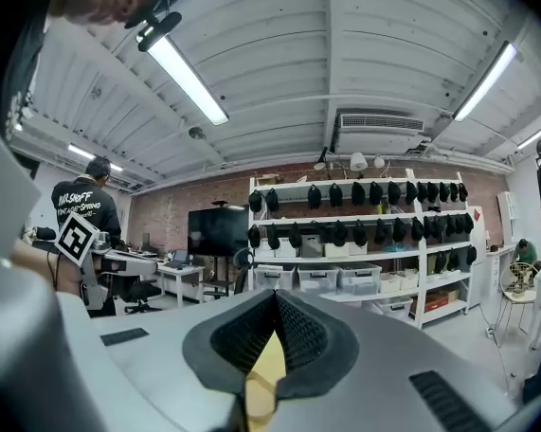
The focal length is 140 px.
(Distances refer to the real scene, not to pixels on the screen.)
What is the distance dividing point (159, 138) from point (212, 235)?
6.706ft

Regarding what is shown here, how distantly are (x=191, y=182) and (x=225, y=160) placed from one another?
3.240 ft

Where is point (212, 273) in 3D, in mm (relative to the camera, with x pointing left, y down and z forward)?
(902, 885, 2064)

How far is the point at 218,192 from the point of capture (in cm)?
282.4

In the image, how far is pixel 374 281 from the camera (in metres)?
1.21

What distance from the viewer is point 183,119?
1.77 metres

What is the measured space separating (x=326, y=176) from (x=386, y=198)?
38.99 inches

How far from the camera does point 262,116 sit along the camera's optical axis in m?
1.86

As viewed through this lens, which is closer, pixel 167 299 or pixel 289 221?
pixel 289 221

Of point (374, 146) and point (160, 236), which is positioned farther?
point (160, 236)

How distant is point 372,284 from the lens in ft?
3.99

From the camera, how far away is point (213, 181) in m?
2.94

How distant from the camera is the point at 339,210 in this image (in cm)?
206.7

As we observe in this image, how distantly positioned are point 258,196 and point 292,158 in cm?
115.0

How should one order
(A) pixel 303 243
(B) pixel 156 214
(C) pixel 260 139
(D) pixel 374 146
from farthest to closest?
(B) pixel 156 214 → (C) pixel 260 139 → (D) pixel 374 146 → (A) pixel 303 243

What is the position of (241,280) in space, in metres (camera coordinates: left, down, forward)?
(0.223, 0.487, 1.015)

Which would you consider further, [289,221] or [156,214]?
[156,214]

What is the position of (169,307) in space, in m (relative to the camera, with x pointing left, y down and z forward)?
(1.914, 1.693, 2.104)

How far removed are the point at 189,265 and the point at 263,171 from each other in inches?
88.67

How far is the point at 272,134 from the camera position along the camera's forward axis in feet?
7.35

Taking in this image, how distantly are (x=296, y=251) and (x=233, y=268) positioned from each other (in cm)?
130.0

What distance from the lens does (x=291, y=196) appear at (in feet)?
6.81

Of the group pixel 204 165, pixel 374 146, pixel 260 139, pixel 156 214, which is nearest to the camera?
pixel 374 146
